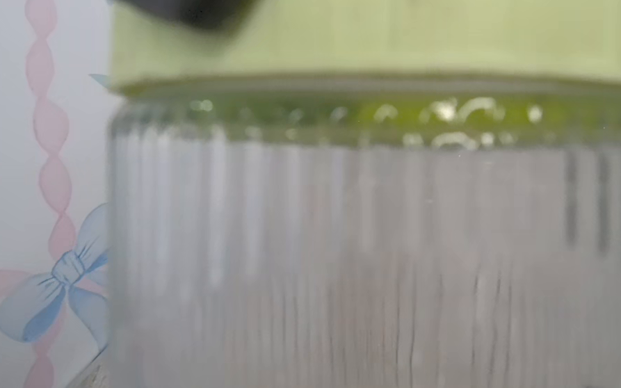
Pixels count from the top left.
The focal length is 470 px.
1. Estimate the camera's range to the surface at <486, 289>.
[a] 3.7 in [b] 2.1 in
[b]
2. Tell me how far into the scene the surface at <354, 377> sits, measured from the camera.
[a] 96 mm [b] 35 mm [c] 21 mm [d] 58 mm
[d]
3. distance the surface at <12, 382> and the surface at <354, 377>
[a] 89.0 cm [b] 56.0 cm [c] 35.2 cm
[b]
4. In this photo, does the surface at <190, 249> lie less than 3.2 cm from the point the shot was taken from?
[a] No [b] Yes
[a]
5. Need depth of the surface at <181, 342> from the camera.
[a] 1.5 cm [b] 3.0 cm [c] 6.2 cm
[c]
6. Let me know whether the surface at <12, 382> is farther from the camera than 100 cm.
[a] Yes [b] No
[b]
